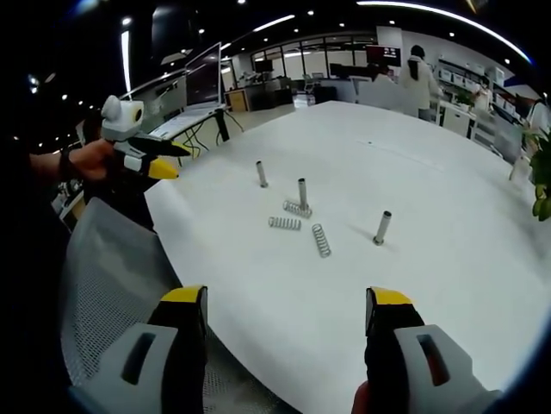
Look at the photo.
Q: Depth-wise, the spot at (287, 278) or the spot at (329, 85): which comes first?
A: spot at (287, 278)
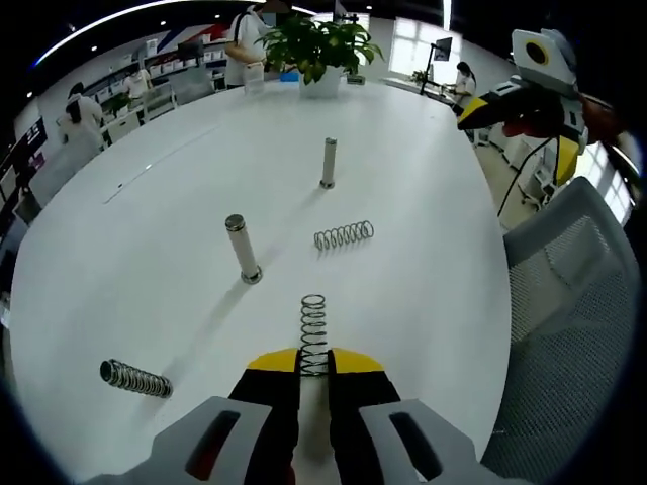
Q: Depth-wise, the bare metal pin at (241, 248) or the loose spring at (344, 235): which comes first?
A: bare metal pin
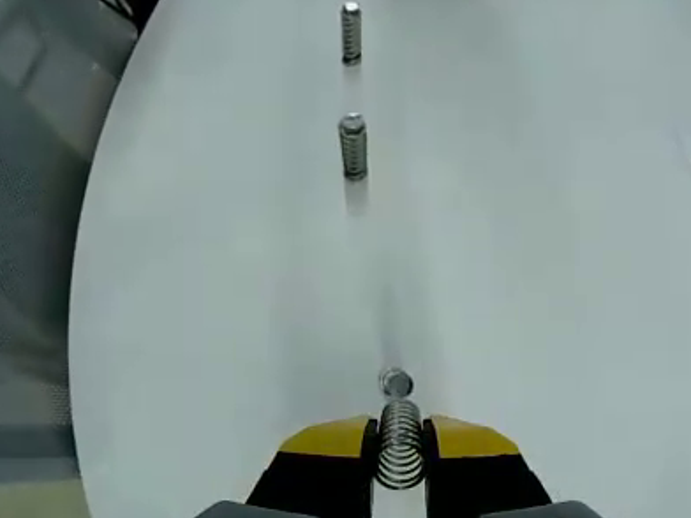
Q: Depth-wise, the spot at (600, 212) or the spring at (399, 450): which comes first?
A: spring at (399, 450)
